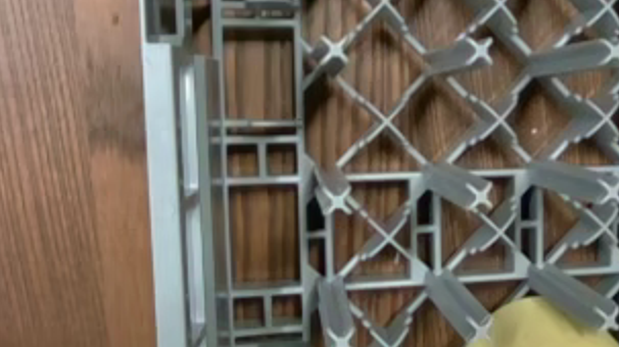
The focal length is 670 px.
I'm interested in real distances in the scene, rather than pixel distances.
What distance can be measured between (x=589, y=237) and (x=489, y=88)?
0.09 metres

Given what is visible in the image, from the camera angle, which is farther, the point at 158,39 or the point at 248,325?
the point at 248,325

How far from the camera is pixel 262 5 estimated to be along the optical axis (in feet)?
0.99

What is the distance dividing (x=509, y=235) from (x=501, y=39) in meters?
0.10

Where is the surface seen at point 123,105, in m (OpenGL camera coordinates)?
(-0.083, 0.031, -0.325)

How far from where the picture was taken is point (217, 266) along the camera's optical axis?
0.31 metres

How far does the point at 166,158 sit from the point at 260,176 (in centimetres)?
8.9

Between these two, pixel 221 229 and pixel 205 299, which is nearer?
pixel 205 299

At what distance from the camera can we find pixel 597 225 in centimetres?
30.3

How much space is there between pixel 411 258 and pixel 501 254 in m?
0.05

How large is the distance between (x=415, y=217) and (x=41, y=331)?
0.594 ft

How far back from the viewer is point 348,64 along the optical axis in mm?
322

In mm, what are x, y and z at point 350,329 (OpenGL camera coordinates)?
(15, -57, -242)

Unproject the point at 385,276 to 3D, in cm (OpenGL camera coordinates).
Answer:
(3.7, -5.0, -32.0)

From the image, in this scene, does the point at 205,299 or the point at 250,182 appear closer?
the point at 205,299

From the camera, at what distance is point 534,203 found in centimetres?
31.7

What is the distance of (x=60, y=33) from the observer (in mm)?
322

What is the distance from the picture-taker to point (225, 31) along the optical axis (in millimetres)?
315

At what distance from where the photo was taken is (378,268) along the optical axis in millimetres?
321

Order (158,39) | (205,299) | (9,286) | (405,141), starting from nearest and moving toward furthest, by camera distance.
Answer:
(158,39) < (205,299) < (405,141) < (9,286)

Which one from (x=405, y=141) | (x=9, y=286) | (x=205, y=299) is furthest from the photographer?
(x=9, y=286)

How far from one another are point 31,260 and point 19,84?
8.0 centimetres

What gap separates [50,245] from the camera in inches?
13.00
